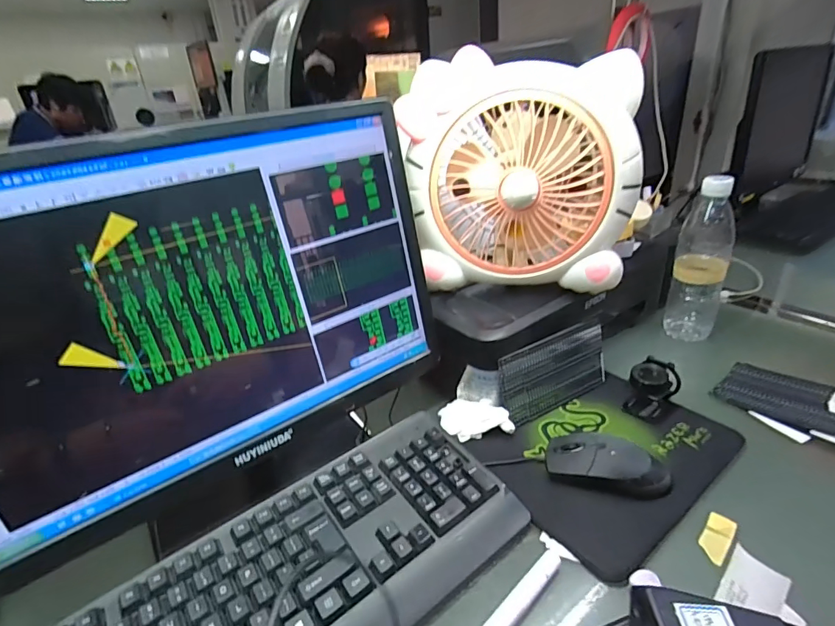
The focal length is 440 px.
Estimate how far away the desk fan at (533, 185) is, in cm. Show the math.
Endpoints: (405, 169), (643, 169)
Physical size ≈ 28.2 cm
Apparent size = 643 - 405 = 238 px
Distance from the camera = focal length × physical size / apparent size = 440 × 28.2 / 238 = 52.1 cm
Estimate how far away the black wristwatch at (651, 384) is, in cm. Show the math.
Endpoints: (661, 360), (641, 419)
Physical size ≈ 7.4 cm
Apparent size = √((661 - 641)² + (419 - 360)²) = 62 px
Distance from the camera = focal length × physical size / apparent size = 440 × 7.4 / 62 = 52.5 cm
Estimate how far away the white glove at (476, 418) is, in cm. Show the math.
Endpoints: (439, 424), (508, 411)
Physical size ≈ 8.2 cm
Apparent size = √((508 - 439)² + (424 - 411)²) = 70 px
Distance from the camera = focal length × physical size / apparent size = 440 × 8.2 / 70 = 51.5 cm
